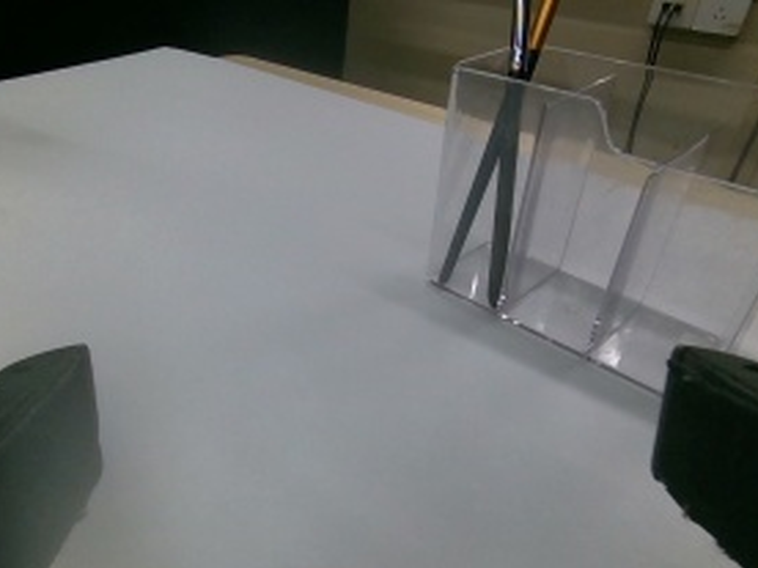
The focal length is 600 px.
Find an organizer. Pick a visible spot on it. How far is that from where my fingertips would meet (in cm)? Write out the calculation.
Where the fingertips would meet: pixel (370, 363), depth ≈ 11.2 cm
Organizer: pixel (641, 133), depth ≈ 24.4 cm
Forward = object depth - fingertip depth = 24.4 - 11.2 = 13.2 cm
Right of the fingertips ≈ 12.2 cm
Down from the fingertips ≈ -8.7 cm
Straight-line distance = √(forward² + right² + down²) = √(13.2² + 12.2² + (-8.7)²) = 20.0 cm
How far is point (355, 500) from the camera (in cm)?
18.6
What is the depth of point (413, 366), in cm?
23.8
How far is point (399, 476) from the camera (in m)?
0.20
